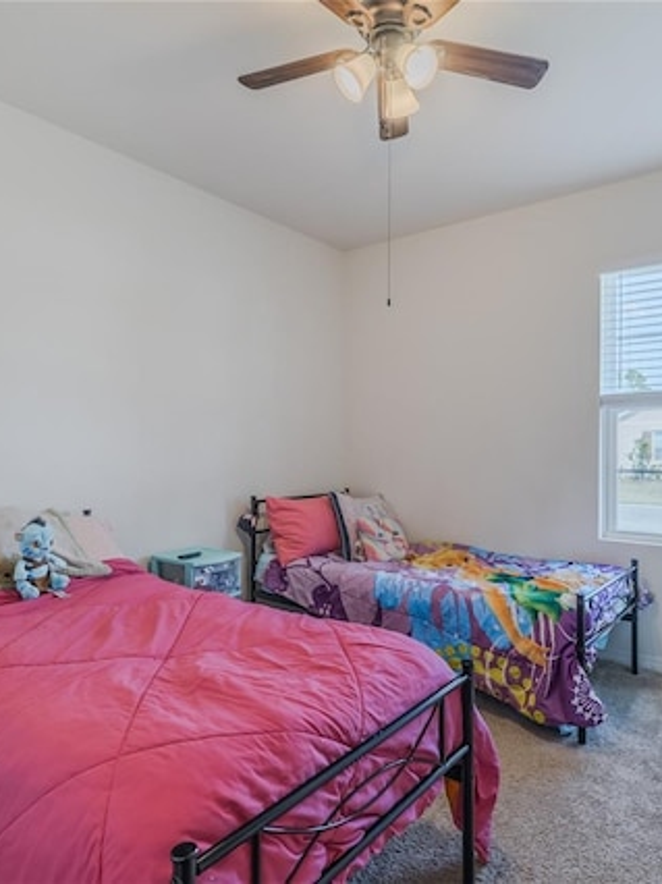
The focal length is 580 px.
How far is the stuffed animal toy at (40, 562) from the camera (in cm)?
220.3
